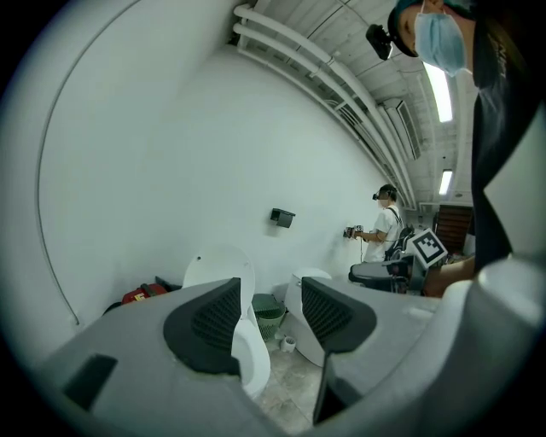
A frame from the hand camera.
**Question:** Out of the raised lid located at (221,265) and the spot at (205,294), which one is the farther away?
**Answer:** The raised lid located at (221,265)

